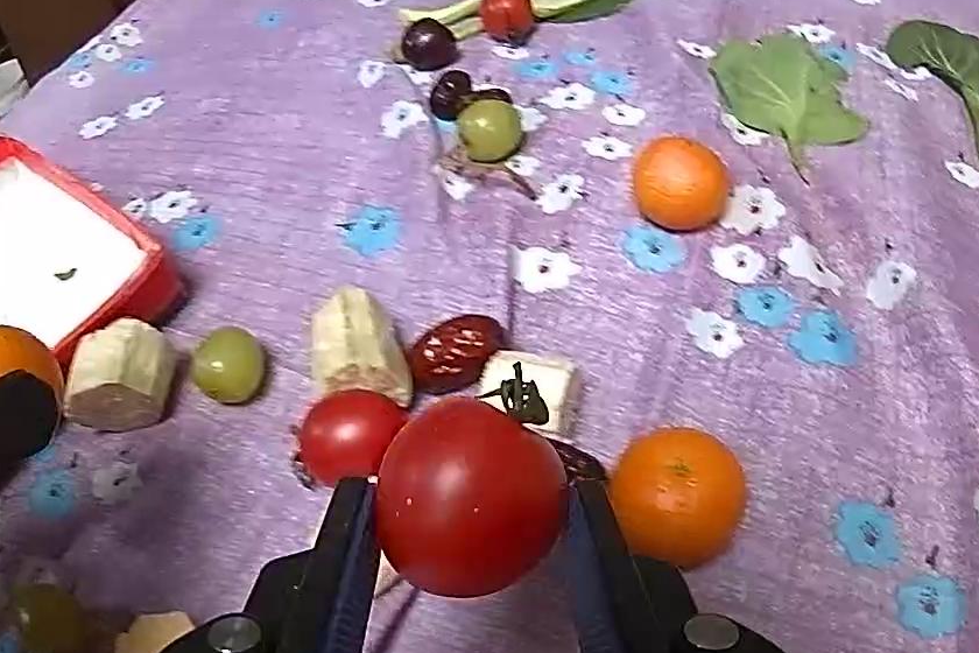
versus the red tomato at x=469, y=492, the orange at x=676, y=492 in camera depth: farther
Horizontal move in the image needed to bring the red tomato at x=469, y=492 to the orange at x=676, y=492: right.
